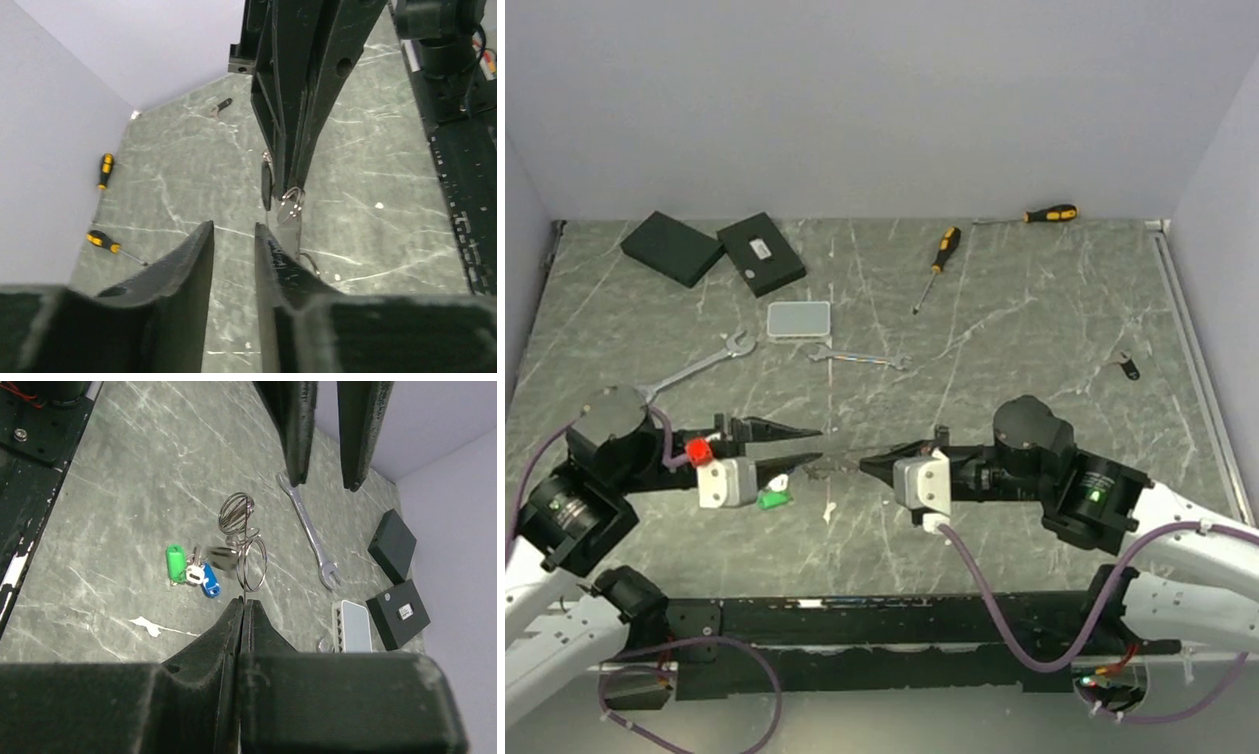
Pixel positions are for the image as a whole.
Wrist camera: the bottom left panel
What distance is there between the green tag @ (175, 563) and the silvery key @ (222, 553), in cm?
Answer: 6.8
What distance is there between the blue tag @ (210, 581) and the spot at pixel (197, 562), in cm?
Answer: 3.0
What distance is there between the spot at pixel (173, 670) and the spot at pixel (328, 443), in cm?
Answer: 74.8
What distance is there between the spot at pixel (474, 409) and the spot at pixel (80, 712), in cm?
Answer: 89.2
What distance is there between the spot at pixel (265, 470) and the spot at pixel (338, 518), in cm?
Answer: 18.6
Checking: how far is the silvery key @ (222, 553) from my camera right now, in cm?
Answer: 44.6
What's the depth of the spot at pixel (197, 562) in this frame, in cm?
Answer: 42.5
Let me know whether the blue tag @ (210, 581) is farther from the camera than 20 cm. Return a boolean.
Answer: True
